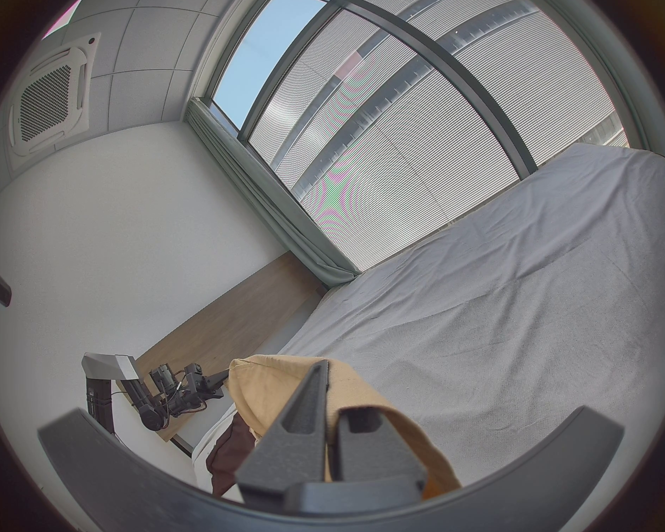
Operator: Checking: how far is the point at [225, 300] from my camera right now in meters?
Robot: 1.01
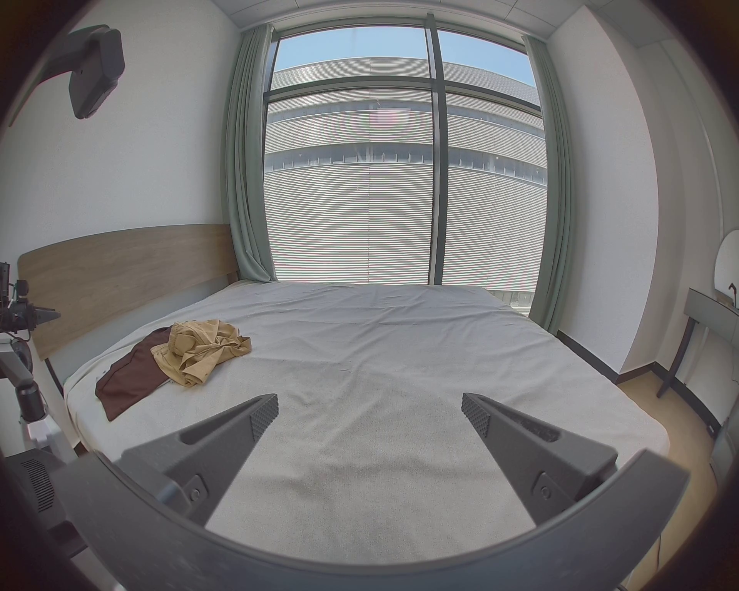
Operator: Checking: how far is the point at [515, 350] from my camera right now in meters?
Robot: 0.59
